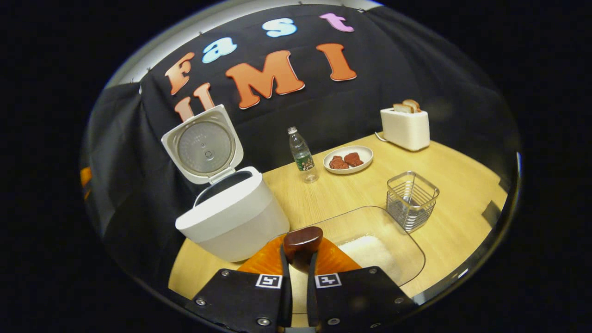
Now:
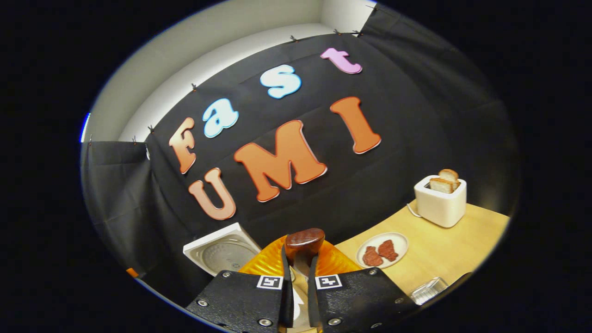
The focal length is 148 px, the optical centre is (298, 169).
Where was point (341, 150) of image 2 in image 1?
[319, 75]
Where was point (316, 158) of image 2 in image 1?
[296, 77]
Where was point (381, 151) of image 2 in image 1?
[355, 84]
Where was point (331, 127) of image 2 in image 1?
[315, 59]
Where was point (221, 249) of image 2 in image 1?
[200, 130]
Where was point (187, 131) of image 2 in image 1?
[185, 62]
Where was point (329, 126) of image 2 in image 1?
[313, 58]
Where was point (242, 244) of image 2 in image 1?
[220, 124]
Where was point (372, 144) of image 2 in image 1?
[347, 77]
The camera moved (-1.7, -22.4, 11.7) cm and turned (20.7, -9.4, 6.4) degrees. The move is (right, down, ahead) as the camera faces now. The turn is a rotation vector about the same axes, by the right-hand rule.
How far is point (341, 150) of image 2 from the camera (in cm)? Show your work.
Same point in image 1: (319, 75)
Lens distortion: too large to triangulate
Depth ~ 65.2 cm
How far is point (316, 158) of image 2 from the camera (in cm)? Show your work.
Same point in image 1: (296, 77)
Lens distortion: too large to triangulate
Depth ~ 66.1 cm
